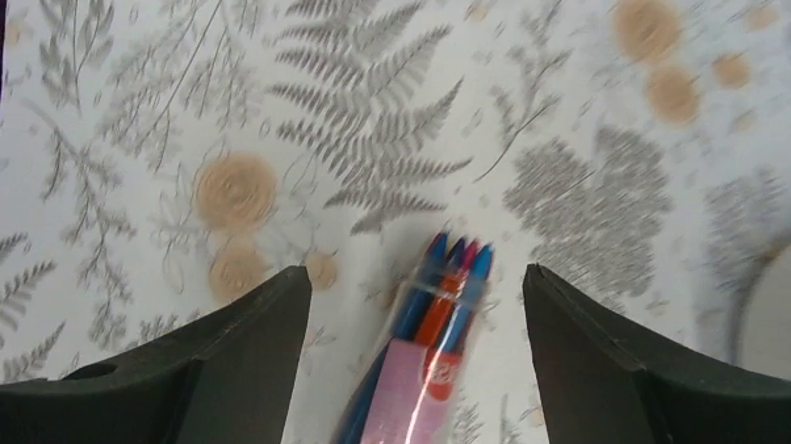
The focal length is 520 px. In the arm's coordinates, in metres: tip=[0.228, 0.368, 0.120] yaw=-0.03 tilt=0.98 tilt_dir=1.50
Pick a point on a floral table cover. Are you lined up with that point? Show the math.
Floral table cover: pixel (260, 80)
Where the gripper would land, going straight down: (406, 273)
Gap right in the picture ≈ -0.072 m
Gap up in the picture ≈ 0.095 m
Picture right, in the arm's axes = (cos(yaw), sin(yaw)) = (cos(-0.03), sin(-0.03)) = (1.000, -0.030)
Picture up, in the arm's axes = (-sin(yaw), cos(yaw)) = (0.030, 1.000)
Move = gap right × picture right + gap up × picture up = -0.072 × (1.000, -0.030) + 0.095 × (0.030, 1.000) = (-0.069, 0.097) m
Goal = tip + move = (0.228, 0.368) + (-0.069, 0.097) = (0.159, 0.465) m
Length of the move = √((-0.069)² + 0.097²) = 0.119 m
Lined up (within 0.02 m)? 0.119 ≥ 0.02, so no
